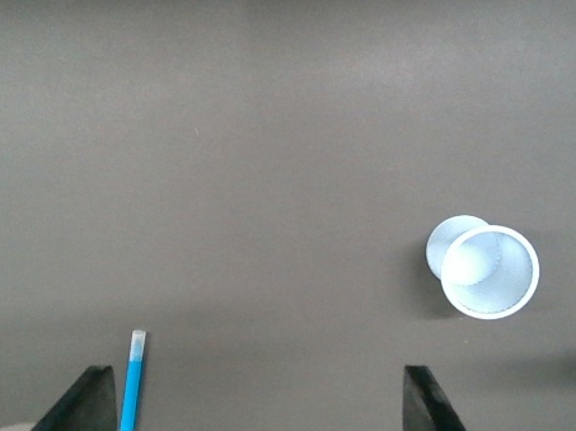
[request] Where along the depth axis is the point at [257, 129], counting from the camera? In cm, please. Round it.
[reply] 55 cm.
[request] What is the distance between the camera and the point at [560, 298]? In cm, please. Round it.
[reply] 56 cm.
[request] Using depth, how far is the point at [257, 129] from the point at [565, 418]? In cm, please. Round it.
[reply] 49 cm.
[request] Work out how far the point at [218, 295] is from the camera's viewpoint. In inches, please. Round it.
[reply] 23 in.
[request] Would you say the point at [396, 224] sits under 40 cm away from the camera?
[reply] Nope.
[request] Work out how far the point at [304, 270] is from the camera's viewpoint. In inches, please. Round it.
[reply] 22 in.
